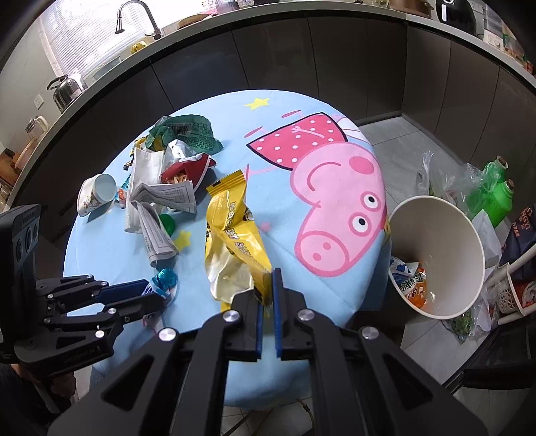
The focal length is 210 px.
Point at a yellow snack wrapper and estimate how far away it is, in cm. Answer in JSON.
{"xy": [237, 247], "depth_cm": 12.8}
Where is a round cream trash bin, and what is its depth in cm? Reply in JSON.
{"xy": [432, 233], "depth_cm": 30.7}
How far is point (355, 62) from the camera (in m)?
0.758
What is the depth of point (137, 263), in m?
0.201
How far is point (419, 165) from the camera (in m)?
0.872
